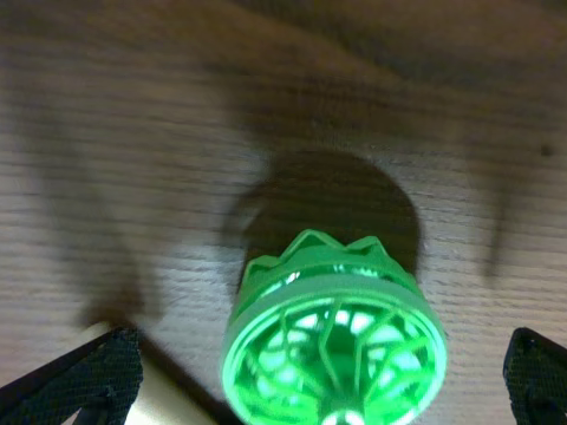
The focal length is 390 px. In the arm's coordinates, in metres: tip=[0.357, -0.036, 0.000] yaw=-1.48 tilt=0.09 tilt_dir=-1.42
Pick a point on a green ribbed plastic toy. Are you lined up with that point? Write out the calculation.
Green ribbed plastic toy: at (333, 355)
Where the gripper would land: (312, 348)
Error right in the image ≈ 0.003 m
Error up in the image ≈ 0.011 m
Image right, in the arm's axes = (cos(yaw), sin(yaw)) = (cos(-1.48), sin(-1.48)) = (0.091, -0.996)
Image up, in the arm's axes = (-sin(yaw), cos(yaw)) = (0.996, 0.091)
Move = error right × image right + error up × image up = 0.003 × (0.091, -0.996) + 0.011 × (0.996, 0.091) = (0.011, -0.002) m
Goal = tip + move = (0.357, -0.036) + (0.011, -0.002) = (0.368, -0.038) m
Length of the move = √(0.011² + (-0.002)²) = 0.011 m
Lined up (within 0.02 m)? 0.011 < 0.02, so yes
